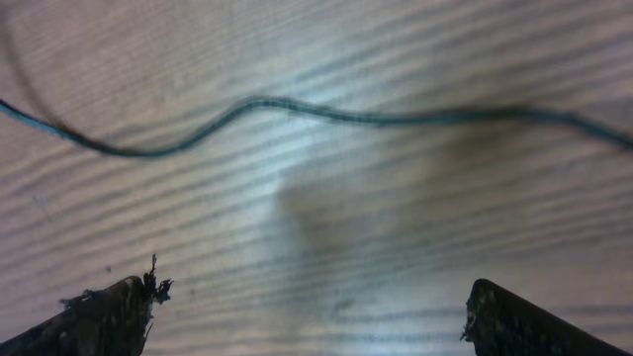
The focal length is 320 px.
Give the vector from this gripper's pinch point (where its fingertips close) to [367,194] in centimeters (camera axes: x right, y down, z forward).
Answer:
(2.6, -2.6, 5.8)

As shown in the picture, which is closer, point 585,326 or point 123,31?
point 585,326

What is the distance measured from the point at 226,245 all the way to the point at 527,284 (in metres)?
0.147

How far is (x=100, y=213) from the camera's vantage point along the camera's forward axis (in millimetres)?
186

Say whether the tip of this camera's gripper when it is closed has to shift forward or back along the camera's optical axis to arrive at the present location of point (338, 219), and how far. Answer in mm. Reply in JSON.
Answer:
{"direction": "forward", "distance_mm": 63}

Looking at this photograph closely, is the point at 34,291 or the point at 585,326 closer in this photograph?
the point at 585,326

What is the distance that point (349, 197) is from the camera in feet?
0.508

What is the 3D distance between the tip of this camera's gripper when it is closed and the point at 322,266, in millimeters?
70

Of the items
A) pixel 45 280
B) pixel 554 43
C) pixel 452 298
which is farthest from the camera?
pixel 45 280

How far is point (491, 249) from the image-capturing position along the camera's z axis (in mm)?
146

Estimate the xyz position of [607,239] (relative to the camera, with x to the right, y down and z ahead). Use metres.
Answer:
(0.125, 0.027, 0.135)

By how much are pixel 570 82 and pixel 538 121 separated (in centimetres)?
1.8

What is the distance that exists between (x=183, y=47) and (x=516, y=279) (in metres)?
0.193

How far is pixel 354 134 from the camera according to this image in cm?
14.9

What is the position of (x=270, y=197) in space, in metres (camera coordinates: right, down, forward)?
(-0.022, 0.011, 0.163)

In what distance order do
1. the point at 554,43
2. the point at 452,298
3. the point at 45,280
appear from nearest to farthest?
the point at 554,43 < the point at 452,298 < the point at 45,280

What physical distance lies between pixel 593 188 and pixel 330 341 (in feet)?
0.464

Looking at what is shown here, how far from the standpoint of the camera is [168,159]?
171 mm

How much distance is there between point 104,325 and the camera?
72mm

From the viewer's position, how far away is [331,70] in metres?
0.146

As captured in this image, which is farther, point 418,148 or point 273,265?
point 273,265

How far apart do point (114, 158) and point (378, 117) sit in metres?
0.145

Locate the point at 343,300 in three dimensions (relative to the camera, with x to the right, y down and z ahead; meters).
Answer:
(0.015, 0.064, 0.164)

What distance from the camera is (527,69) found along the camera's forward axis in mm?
131

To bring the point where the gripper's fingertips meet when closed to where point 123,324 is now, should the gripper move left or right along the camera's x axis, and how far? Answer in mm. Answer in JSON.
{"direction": "left", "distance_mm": 47}

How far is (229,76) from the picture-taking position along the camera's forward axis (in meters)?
0.156

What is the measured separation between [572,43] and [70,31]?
23.7 centimetres
